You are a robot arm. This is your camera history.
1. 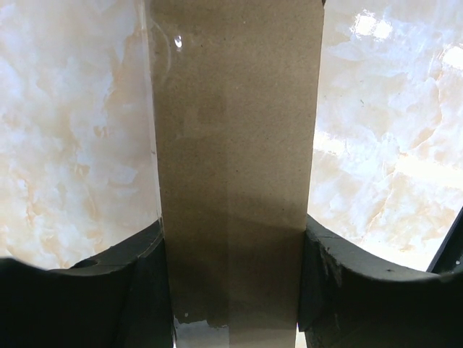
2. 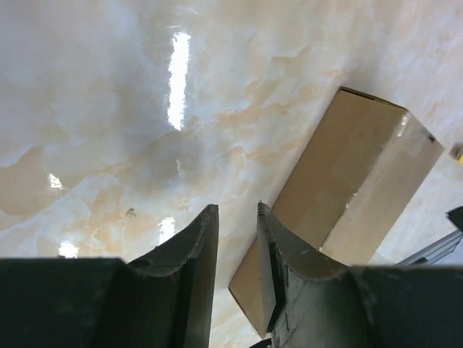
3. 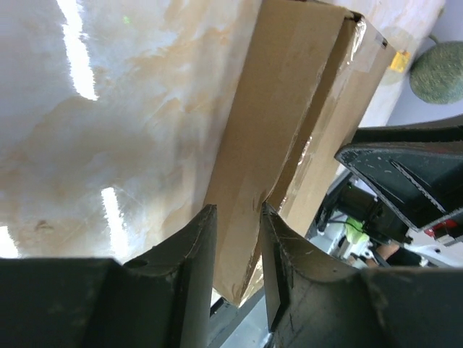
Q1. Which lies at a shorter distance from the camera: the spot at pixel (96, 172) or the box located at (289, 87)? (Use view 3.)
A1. the spot at pixel (96, 172)

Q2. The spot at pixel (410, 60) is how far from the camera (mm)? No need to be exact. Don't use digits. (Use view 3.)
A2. five hundred forty-two millimetres

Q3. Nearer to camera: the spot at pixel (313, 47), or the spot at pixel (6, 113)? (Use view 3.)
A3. the spot at pixel (6, 113)

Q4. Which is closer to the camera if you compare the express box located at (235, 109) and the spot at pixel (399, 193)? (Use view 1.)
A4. the express box located at (235, 109)

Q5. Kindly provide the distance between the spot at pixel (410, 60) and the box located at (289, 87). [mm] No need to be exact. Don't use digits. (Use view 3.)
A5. five hundred forty-two millimetres

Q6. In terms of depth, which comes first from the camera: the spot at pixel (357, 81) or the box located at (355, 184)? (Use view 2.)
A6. the box located at (355, 184)

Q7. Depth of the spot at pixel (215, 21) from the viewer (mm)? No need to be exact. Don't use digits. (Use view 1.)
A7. seventy-seven millimetres

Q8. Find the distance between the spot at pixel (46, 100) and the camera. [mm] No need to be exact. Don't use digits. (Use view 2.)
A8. one hundred eight millimetres

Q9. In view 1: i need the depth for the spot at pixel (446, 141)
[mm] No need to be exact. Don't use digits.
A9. one hundred ninety-four millimetres

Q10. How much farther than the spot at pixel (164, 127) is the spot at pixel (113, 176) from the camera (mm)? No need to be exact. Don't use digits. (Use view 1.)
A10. ninety-nine millimetres

